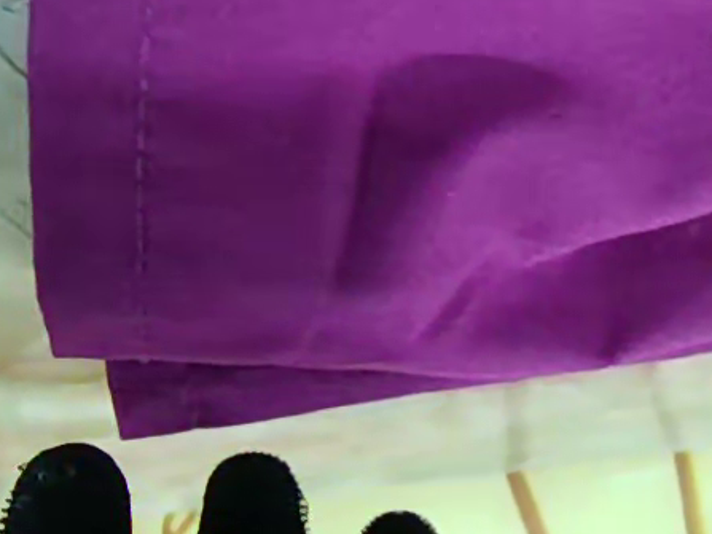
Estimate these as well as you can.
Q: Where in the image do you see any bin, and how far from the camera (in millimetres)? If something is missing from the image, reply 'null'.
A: null
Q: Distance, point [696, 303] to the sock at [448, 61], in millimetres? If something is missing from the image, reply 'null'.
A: null
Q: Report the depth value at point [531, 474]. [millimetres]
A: Roughly 446 mm.
